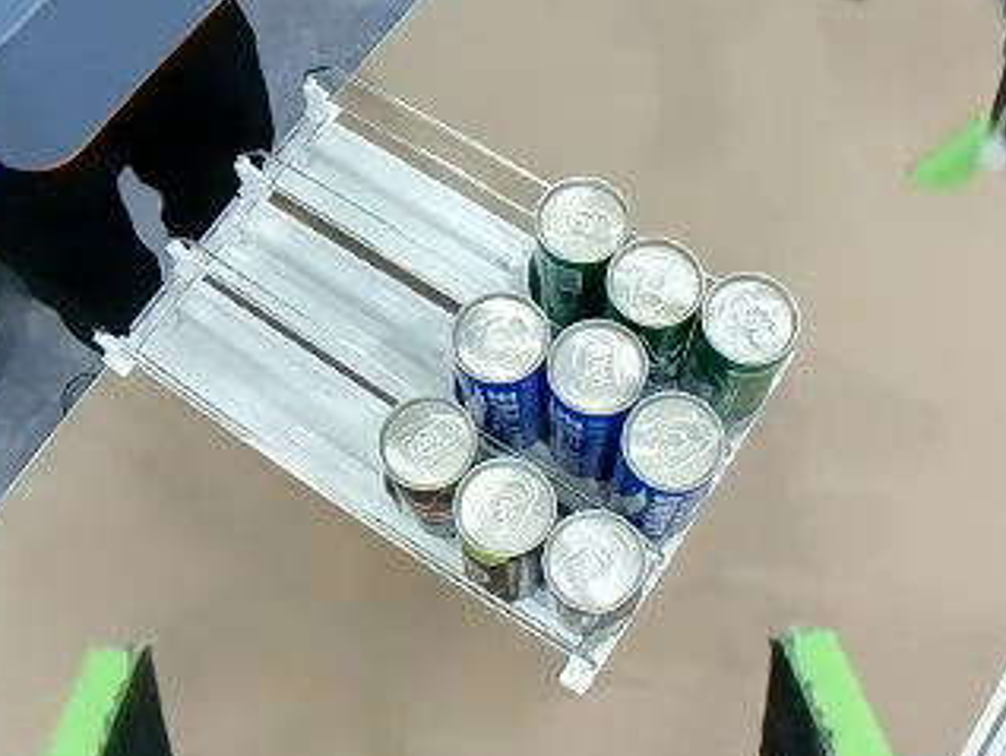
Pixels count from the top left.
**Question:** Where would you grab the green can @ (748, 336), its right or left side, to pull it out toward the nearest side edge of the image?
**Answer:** right

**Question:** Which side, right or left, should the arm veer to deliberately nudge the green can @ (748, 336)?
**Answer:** right

